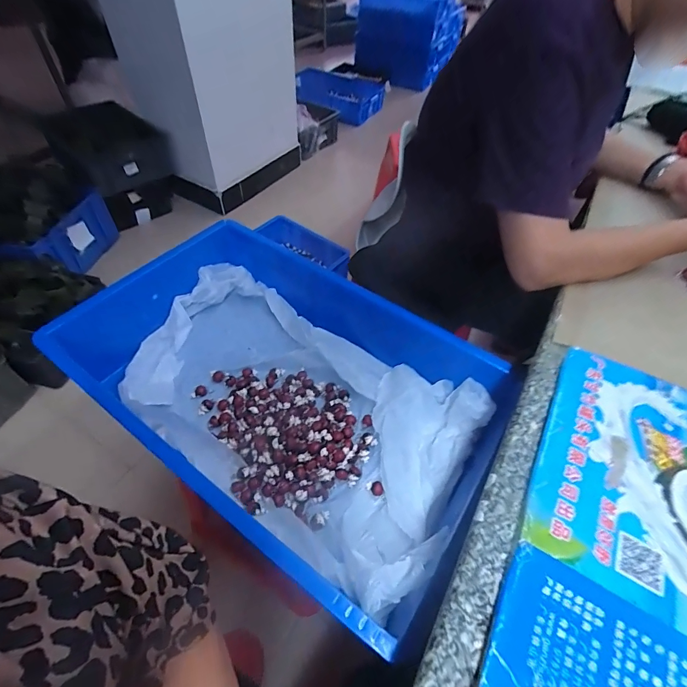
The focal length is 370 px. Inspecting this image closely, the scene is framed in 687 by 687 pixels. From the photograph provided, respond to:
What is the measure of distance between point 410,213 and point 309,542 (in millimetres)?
666

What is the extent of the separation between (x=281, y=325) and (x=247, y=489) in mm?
322

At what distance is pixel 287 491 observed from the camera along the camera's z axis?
1.839ft

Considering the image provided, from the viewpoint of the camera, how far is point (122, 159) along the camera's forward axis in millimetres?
1873

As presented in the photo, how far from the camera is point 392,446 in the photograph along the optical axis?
597 millimetres

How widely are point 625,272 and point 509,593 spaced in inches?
17.96

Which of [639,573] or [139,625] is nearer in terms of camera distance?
[139,625]

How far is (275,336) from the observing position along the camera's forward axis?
0.756 meters

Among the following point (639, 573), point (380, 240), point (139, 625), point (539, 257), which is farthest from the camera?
point (380, 240)

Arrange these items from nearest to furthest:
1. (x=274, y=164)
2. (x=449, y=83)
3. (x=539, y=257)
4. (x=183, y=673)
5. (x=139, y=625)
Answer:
(x=139, y=625), (x=183, y=673), (x=539, y=257), (x=449, y=83), (x=274, y=164)

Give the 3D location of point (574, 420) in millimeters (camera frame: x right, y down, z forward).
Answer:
(240, 80, 388)

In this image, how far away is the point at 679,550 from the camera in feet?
1.036

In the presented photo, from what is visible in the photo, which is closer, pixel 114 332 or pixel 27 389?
pixel 114 332

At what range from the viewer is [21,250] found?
1.492 m

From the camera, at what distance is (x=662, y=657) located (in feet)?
0.886

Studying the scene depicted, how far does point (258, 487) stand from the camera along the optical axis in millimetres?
569

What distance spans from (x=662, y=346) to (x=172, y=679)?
0.625 metres

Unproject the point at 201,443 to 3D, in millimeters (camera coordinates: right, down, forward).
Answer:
(-228, 160, 599)

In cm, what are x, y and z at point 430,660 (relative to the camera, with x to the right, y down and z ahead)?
(6.3, 23.1, 27.1)

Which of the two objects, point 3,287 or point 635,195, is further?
point 3,287

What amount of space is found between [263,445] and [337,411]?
0.450 feet

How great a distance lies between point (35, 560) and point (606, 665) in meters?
0.363

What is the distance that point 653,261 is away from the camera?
1.714 ft
